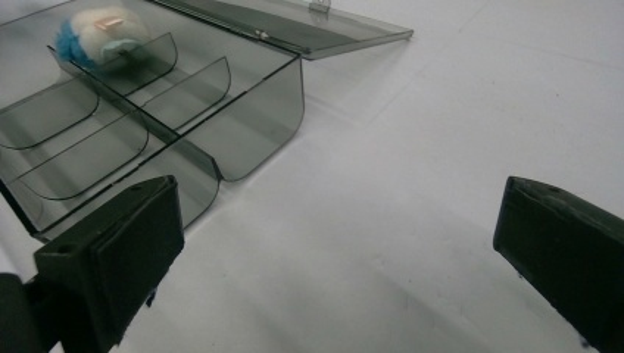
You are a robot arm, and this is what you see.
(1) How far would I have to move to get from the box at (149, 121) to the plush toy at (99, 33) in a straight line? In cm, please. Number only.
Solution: 7.3
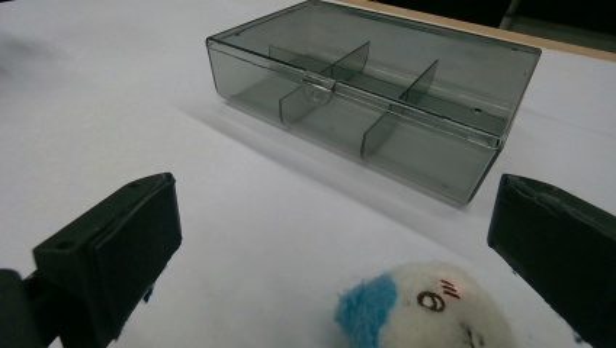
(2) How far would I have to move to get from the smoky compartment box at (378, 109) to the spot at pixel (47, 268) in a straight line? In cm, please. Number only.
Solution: 14.0
